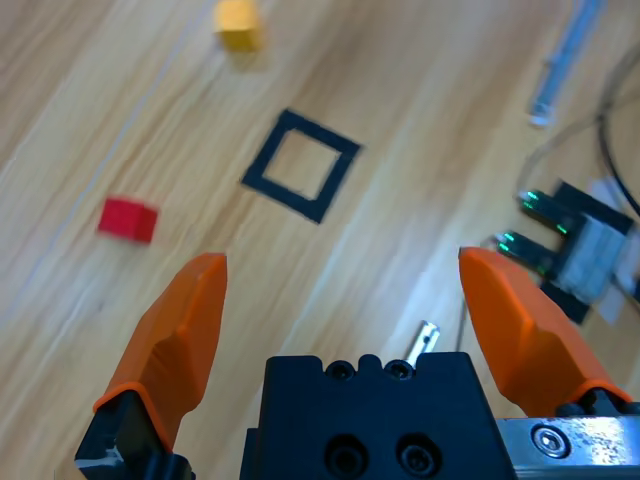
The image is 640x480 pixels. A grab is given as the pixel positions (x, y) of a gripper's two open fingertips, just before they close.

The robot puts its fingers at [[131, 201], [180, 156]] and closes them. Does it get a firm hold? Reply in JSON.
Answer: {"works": false, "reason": "finger_hits_object"}

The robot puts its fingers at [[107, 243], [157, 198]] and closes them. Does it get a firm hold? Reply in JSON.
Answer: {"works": true}

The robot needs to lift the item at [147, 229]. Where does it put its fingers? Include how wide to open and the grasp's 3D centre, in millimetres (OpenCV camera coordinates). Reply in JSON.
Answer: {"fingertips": [[124, 189], [143, 260]], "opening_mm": 83, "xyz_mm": [-200, -20, 425]}

